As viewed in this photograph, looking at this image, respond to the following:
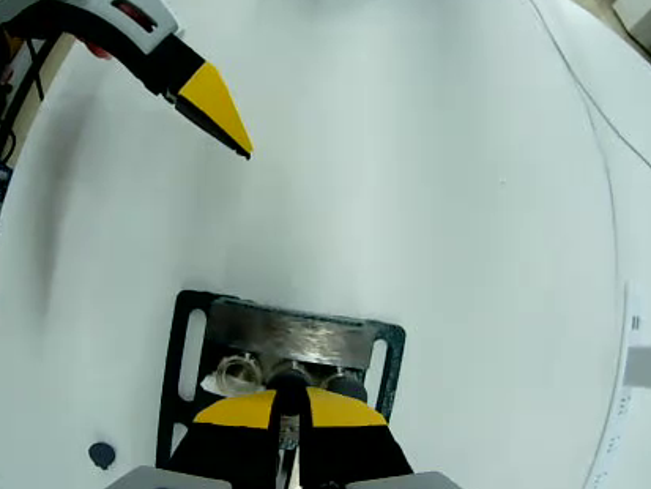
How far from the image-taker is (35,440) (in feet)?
0.481

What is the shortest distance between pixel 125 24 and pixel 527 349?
309 mm

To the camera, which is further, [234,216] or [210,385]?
[234,216]

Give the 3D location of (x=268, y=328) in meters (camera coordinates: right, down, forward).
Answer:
(-0.025, 0.038, 0.147)

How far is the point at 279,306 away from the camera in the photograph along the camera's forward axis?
0.627 ft

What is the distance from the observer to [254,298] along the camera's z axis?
19.0 cm

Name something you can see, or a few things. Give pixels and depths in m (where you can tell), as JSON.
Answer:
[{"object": "white charger", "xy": [647, 368]}, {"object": "dark rubber stopper", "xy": [290, 387], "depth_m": 0.116}]

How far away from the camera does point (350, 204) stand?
20.8 cm

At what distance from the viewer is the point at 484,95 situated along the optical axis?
9.47 inches

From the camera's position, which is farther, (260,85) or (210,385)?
(260,85)

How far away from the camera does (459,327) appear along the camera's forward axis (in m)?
0.202

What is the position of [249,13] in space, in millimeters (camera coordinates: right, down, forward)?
(-58, -197, 230)

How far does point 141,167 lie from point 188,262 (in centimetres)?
7.5

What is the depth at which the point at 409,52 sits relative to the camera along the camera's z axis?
0.239 metres

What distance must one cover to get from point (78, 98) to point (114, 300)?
17.2 centimetres

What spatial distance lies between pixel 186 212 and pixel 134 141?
0.230ft

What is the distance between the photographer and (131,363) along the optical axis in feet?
0.566
